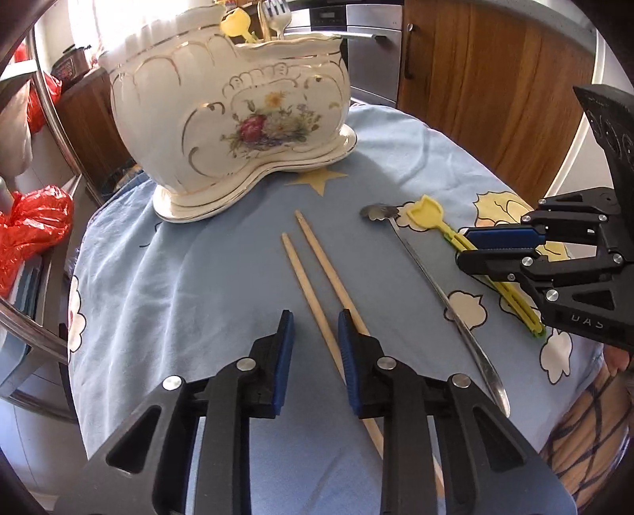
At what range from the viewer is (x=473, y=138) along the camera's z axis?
0.398 m

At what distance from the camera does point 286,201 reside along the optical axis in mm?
182

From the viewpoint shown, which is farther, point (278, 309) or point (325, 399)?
point (278, 309)

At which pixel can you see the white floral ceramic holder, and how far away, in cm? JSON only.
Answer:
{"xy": [237, 115], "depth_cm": 12.2}

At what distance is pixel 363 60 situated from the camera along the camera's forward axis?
506 mm

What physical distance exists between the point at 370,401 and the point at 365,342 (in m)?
0.032

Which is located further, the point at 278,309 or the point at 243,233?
the point at 243,233

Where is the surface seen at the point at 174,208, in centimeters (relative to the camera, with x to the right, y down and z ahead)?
(-10.6, -3.9, 16.1)

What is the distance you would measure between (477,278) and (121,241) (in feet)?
0.910

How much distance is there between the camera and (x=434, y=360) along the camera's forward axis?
0.110 metres

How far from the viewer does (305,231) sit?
16.2cm

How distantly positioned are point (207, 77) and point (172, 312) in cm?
13.7

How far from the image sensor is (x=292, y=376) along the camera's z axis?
111mm

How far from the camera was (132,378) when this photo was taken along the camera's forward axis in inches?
4.01

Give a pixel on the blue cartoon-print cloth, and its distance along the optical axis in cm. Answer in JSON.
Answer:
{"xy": [197, 277], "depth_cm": 14.4}

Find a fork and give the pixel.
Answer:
[276, 19]

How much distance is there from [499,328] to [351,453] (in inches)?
4.43

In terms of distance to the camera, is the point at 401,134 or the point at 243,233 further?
the point at 401,134

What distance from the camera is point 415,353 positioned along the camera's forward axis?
4.47 inches

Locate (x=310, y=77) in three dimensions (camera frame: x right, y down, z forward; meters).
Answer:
(-0.003, -0.115, 0.123)
